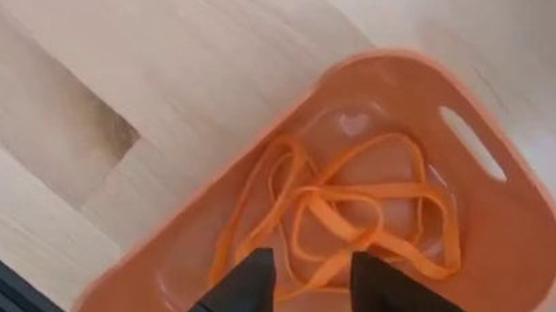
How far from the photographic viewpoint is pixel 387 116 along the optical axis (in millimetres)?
184

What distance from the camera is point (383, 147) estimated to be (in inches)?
7.33

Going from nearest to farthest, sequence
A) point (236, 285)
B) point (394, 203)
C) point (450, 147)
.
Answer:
point (236, 285) < point (450, 147) < point (394, 203)

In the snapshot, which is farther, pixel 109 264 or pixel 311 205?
pixel 109 264

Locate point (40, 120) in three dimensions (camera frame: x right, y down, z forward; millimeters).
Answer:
(-104, -15, 192)

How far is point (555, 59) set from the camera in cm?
18.4

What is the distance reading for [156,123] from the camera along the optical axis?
7.53 inches

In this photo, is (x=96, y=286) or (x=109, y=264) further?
(x=109, y=264)

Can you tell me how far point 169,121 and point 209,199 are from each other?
3.8 centimetres

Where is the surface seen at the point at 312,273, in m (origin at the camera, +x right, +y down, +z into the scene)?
(0.015, 0.050, 0.186)

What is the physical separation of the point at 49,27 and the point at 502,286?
0.664 feet

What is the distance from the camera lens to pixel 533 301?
13.7cm

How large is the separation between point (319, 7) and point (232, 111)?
55mm

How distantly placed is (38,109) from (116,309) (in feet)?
0.31

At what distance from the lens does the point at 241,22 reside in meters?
0.18

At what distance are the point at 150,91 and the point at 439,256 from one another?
14.0 centimetres

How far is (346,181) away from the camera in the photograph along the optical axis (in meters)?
0.19

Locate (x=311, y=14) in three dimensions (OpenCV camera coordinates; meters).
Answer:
(0.013, -0.057, 0.184)

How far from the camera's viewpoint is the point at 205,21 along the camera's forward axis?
185mm

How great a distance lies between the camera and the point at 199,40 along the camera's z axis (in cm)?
18.6

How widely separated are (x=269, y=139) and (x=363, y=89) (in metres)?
0.04

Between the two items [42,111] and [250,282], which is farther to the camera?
[42,111]

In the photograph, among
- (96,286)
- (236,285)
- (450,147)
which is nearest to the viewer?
(236,285)
